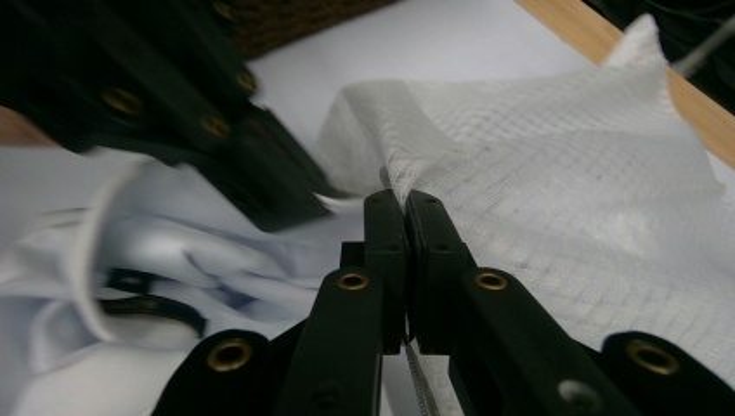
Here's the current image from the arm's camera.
Q1. checking depth order, the spot at pixel (557, 286) or the spot at pixel (368, 61) nearer the camera? Reply in plain English.
A1. Checking the spot at pixel (557, 286) against the spot at pixel (368, 61), the one with less depth is the spot at pixel (557, 286).

Q2. Any idea how far the spot at pixel (557, 286) is from the spot at pixel (368, 61)? Reply in plain English.
A2. The distance of the spot at pixel (557, 286) from the spot at pixel (368, 61) is about 20.6 cm.

Q3. How far away does the spot at pixel (420, 302) sit from the point where this was shot? Reply in plain English.
A3. The spot at pixel (420, 302) appears at a camera distance of 8.1 cm.

Q4. How far away from the viewer does the spot at pixel (564, 122) sit? Reply in plain English.
A4. From where the picture was taken, the spot at pixel (564, 122) is about 27.9 cm away.

